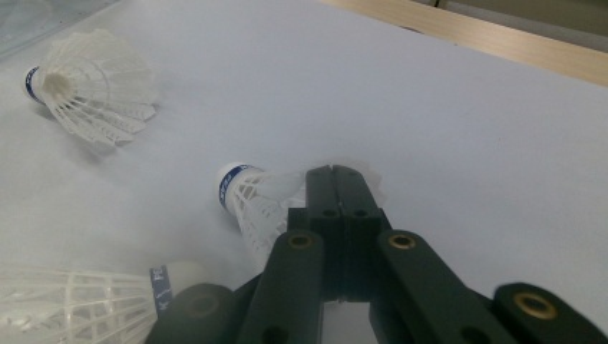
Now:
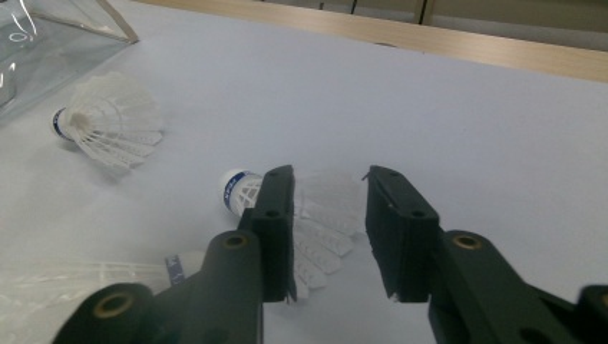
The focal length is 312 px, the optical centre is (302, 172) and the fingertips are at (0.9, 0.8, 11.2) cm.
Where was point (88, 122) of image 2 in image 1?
[68, 86]
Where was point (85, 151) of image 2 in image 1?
[61, 122]
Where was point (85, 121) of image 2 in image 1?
[65, 84]
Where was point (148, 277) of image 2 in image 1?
[127, 294]
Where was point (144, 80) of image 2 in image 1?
[138, 42]
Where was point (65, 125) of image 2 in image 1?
[38, 87]
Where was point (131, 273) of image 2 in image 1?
[106, 288]
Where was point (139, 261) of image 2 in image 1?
[120, 268]
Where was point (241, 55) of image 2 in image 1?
[250, 24]
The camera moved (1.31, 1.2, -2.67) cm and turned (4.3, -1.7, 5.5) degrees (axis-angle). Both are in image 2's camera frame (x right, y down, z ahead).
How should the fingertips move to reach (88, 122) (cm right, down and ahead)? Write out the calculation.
In image 1: (68, 86)
Lens distortion: small
Corrected for the turn = (68, 86) rotated by (-4.3, 1.7, -5.5) degrees = (80, 134)
Disparity in y = 134 - 122 = 12 px
Pixels from centre = 134 - 172 = -38 px
Depth = (focal length * move down - pixels from centre * move ahead) / disparity = (312 * 1.2 - (-38) * (-2.67)) / 12 = (374.4 - 101.46) / 12 = 272.94 / 12 = 22.7 cm
Right of the camera: about -15.7 cm
Down from the camera: about -3.7 cm
From the fingertips = (right, down, depth) - fingertips = (-15.7, -3.7, 22.7) - (0.9, 0.8, 11.2) = (-16.6, -4.5, 11.5) cm
Between the fingers? no
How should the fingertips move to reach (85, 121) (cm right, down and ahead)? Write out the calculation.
In image 1: (65, 84)
Lens distortion: small
Corrected for the turn = (65, 84) rotated by (-4.3, 1.7, -5.5) degrees = (77, 132)
Disparity in y = 132 - 121 = 11 px
Pixels from centre = 132 - 172 = -40 px
Depth = (focal length * move down - pixels from centre * move ahead) / disparity = (312 * 1.2 - (-40) * (-2.67)) / 11 = (374.4 - 106.8) / 11 = 267.6 / 11 = 24.3 cm
Right of the camera: about -17.1 cm
Down from the camera: about -4.0 cm
From the fingertips = (right, down, depth) - fingertips = (-17.1, -4.0, 24.3) - (0.9, 0.8, 11.2) = (-18.0, -4.8, 13.1) cm
Between the fingers? no
